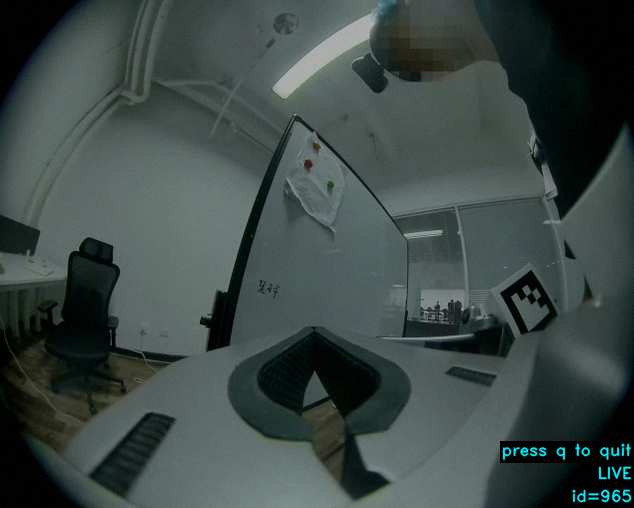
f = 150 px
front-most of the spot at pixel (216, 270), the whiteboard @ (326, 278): the whiteboard @ (326, 278)
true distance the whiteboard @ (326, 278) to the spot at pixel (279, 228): 0.195 m
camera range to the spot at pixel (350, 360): 0.066 m
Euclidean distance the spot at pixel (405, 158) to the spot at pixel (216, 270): 3.489 m
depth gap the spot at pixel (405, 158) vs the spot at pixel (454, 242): 0.732 m
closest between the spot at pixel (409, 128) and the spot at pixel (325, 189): the spot at pixel (325, 189)
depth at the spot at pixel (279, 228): 0.331 m
